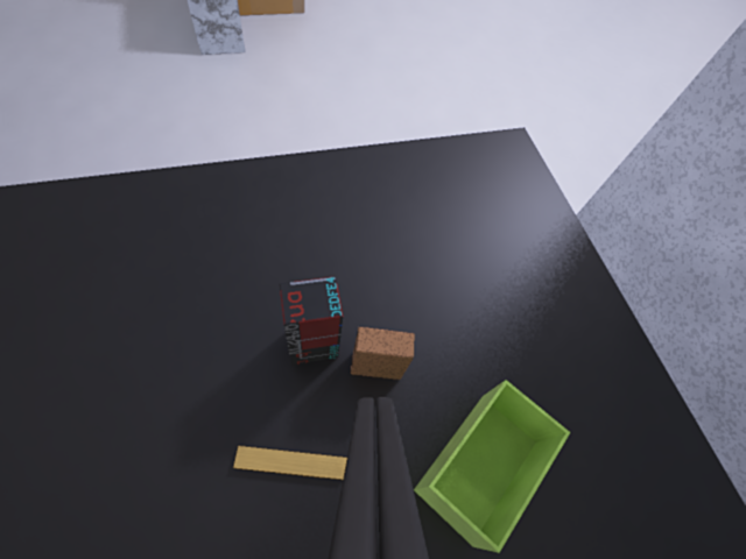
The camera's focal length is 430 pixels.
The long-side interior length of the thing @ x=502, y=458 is 8 cm.
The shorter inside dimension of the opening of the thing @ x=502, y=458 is 5 cm.
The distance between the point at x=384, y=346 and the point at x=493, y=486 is 12 cm.
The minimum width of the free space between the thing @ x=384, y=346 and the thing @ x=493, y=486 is 5 cm.
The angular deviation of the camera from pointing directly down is 29 degrees.
